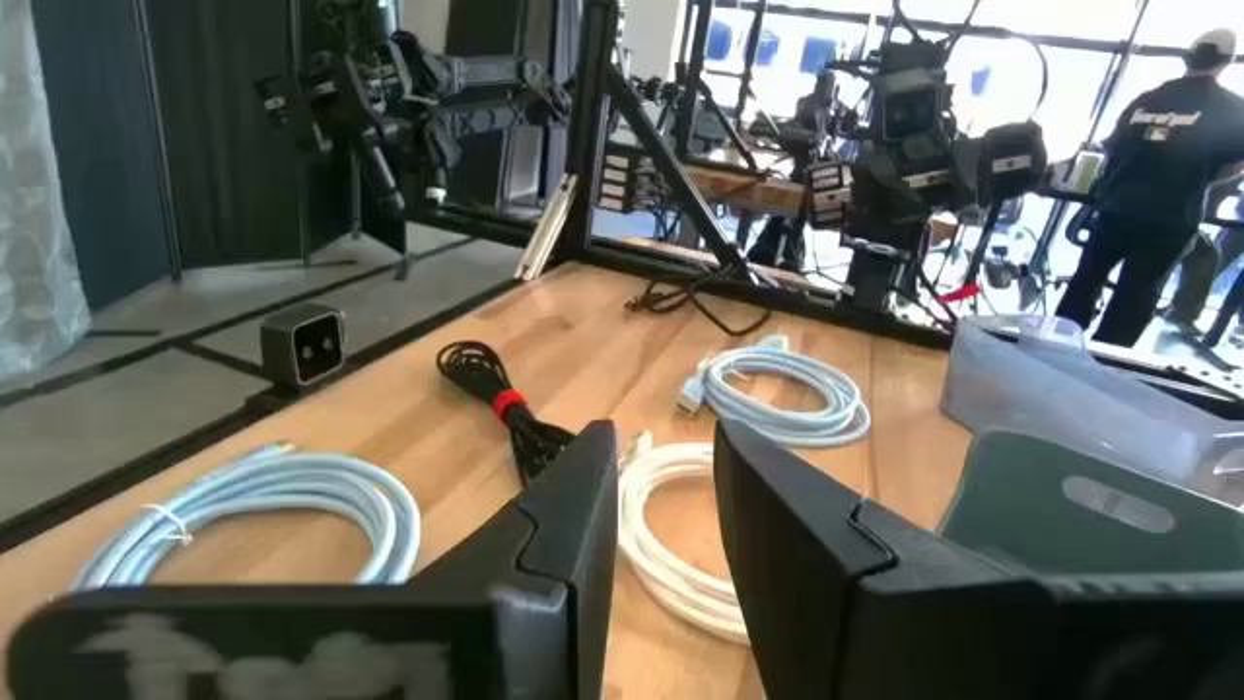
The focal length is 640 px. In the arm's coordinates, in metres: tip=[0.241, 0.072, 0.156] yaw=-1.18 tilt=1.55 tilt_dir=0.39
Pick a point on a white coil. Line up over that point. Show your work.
White coil: at (661, 508)
Where the gripper would land: below the picture
Gap right in the picture ≈ 0.030 m
Gap up in the picture ≈ 0.217 m
Picture right, in the arm's axes = (cos(yaw), sin(yaw)) = (cos(-1.18), sin(-1.18)) = (0.381, -0.925)
Picture up, in the arm's axes = (-sin(yaw), cos(yaw)) = (0.925, 0.381)
Move = gap right * picture right + gap up * picture up = 0.030 * (0.381, -0.925) + 0.217 * (0.925, 0.381) = (0.212, 0.055) m
Goal = tip + move = (0.241, 0.072) + (0.212, 0.055) = (0.453, 0.127) m
Length of the move = sqrt(0.212^2 + 0.055^2) = 0.219 m
Lined up before the move (within 0.02 m)? 0.219 >= 0.02, so no
